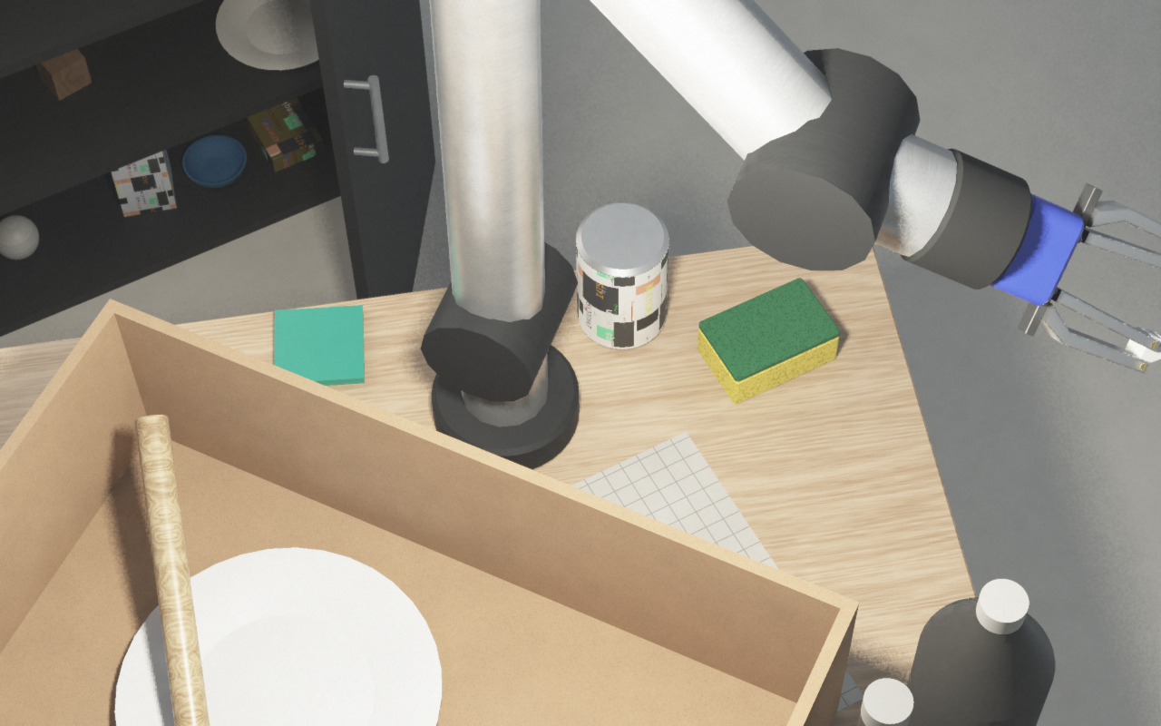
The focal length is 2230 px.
1. How much distance separates the camera from the spot at pixel x=7, y=618? Use meters.
1.68 m
2. The bottle at x=982, y=662 nearer to the lens than the spot at pixel x=343, y=372? (Y/N)
Y
3. what is distance of the spot at pixel x=207, y=339 to the camera
Use meters.
1.65 m
4. Camera distance of the sponge at x=767, y=340? Use meters.
1.80 m
5. Checking: how far is the spot at pixel x=1118, y=197 from my camera right now? Use meters.
2.92 m
6. Tell me if the tile at x=321, y=344 is nearer to the camera than 4 m. (Y/N)
Y
